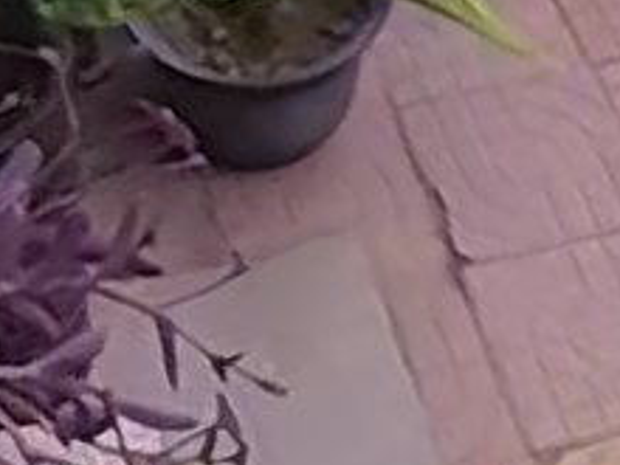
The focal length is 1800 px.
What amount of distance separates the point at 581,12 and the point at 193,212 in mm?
614

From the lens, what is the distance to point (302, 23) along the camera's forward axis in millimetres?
2001

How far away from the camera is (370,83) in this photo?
2194 millimetres

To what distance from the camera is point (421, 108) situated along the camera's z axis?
2.179 m

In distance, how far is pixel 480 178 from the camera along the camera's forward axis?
2127mm

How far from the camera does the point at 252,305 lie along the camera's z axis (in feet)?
6.476

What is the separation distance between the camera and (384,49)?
221.3 centimetres

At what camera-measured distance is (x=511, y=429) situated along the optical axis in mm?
1904

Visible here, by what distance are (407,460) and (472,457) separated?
0.069 meters

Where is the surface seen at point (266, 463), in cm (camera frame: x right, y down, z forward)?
(-4.3, 23.0, 179.9)

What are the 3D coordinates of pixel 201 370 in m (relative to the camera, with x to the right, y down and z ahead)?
(-0.088, 0.112, 1.463)

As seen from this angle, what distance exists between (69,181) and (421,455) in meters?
0.639

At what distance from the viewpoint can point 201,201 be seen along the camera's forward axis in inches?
79.71

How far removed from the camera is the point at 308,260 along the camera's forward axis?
2.009 meters

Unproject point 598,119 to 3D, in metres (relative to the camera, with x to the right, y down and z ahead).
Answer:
(0.351, -0.137, 2.184)

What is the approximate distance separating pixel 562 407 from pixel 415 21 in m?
0.555

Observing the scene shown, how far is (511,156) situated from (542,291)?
0.674ft
